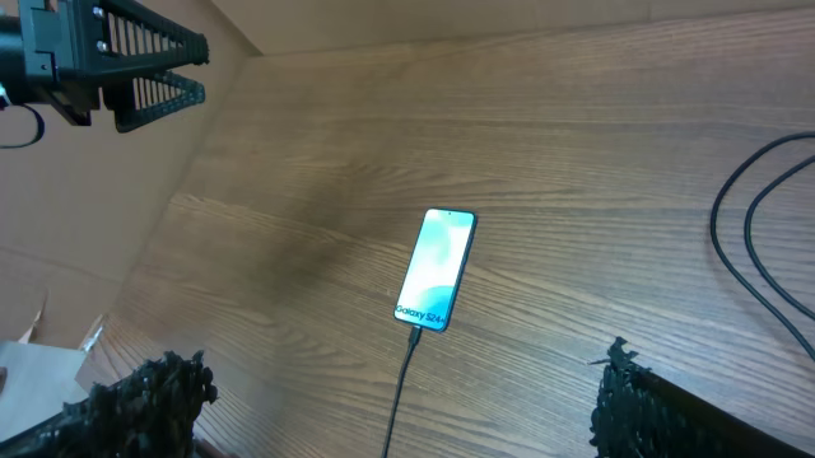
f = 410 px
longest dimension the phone It's 15.8 centimeters long.
